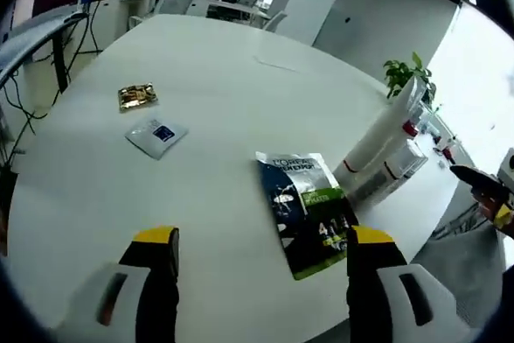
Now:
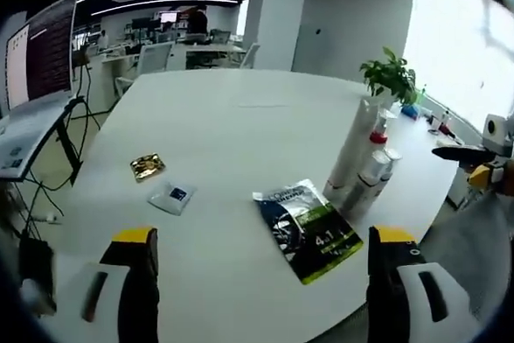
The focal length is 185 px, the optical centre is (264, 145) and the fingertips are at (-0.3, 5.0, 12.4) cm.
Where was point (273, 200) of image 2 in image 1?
[278, 167]
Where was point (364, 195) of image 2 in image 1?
[382, 187]
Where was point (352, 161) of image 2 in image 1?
[377, 146]
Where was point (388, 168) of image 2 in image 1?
[415, 165]
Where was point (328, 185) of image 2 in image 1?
[342, 166]
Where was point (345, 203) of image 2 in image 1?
[358, 191]
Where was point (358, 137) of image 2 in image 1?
[393, 121]
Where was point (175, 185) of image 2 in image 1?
[163, 123]
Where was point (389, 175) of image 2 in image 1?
[412, 173]
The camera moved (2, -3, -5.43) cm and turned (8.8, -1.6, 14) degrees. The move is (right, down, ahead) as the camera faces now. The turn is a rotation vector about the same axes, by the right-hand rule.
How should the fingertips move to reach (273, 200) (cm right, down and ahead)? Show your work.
In image 1: (278, 167)
Lens distortion: small
Corrected for the turn = (278, 167) rotated by (-8.8, 1.6, -14) degrees = (292, 192)
Shift in x = 292 - 273 = 19 px
Pixels from centre = 292 - 264 = 28 px
Depth = (focal length · move right - pixels from centre · move ahead) / shift = (185 · 2 - 28 · (-5.43)) / 19 = (370 - (-152.04)) / 19 = 522.04 / 19 = 27.5 cm
Right of the camera ≈ 1.4 cm
Down from the camera ≈ 8.4 cm
Offset = (right, down, depth) - fingertips = (1.4, 8.4, 27.5) - (-0.3, 5.0, 12.4) = (1.7, 3.4, 15.1) cm
Between the fingers? no
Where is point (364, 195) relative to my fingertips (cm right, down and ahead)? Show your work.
In image 1: (382, 187)
Lens distortion: too large to triangulate
Depth ≈ 23.4 cm
Right of the camera ≈ 14.5 cm
Down from the camera ≈ 7.2 cm
Offset = (right, down, depth) - fingertips = (14.5, 7.2, 23.4) - (-0.3, 5.0, 12.4) = (14.8, 2.2, 11.0) cm
Between the fingers? no
